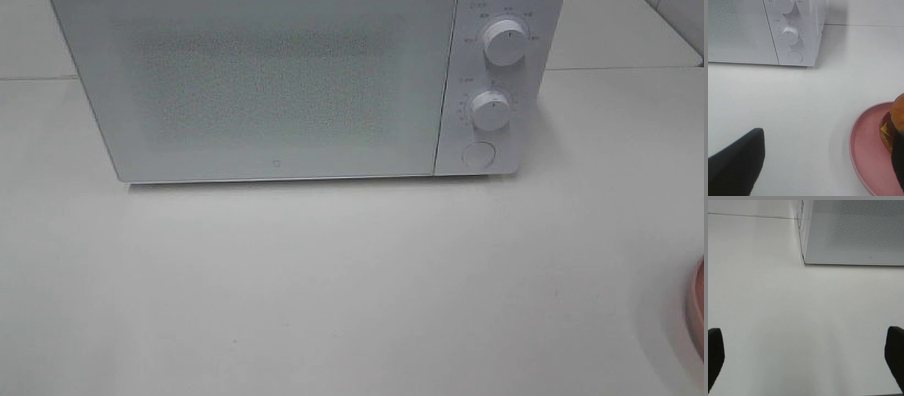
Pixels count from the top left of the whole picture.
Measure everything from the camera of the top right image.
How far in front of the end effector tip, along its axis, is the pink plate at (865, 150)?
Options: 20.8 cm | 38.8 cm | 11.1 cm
20.8 cm

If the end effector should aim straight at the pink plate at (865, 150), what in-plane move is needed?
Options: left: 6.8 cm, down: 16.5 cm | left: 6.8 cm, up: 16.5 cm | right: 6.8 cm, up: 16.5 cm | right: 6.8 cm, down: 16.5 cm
right: 6.8 cm, down: 16.5 cm

